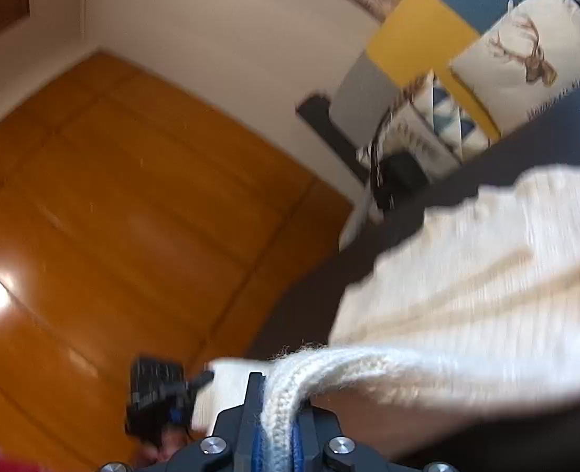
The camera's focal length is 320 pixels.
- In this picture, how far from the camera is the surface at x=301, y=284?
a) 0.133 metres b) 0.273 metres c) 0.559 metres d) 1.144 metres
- d) 1.144 metres
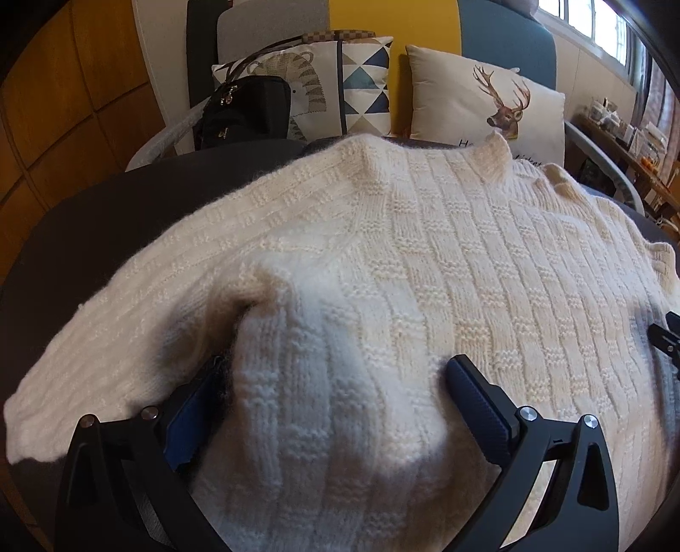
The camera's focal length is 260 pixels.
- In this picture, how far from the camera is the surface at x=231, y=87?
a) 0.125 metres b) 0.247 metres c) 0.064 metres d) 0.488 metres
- d) 0.488 metres
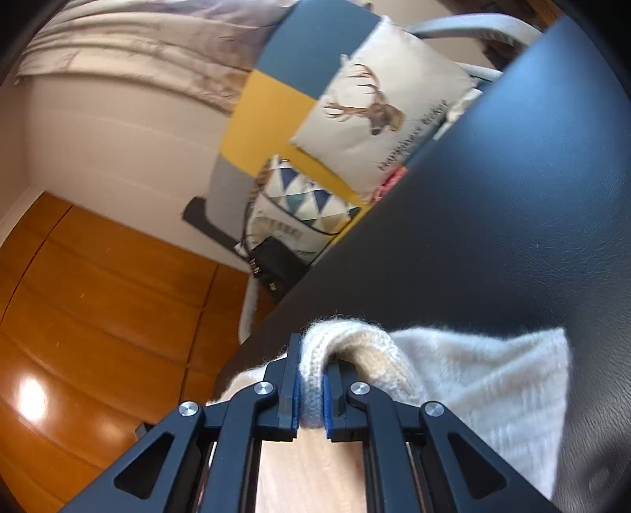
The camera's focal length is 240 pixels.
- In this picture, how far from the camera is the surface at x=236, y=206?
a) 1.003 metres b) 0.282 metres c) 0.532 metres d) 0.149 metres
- a) 1.003 metres
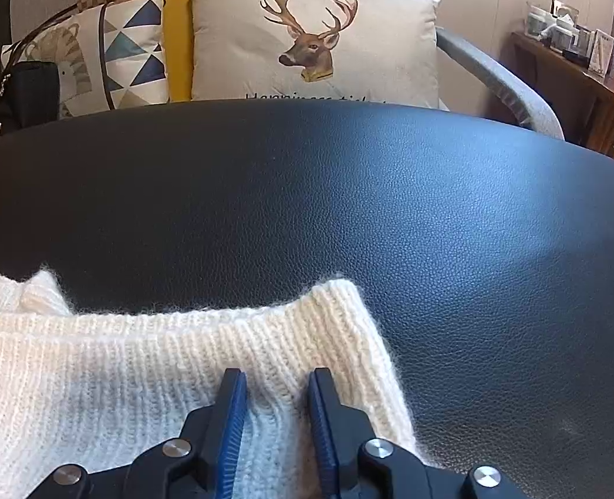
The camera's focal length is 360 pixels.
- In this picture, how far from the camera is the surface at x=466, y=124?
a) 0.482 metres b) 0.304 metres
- b) 0.304 metres
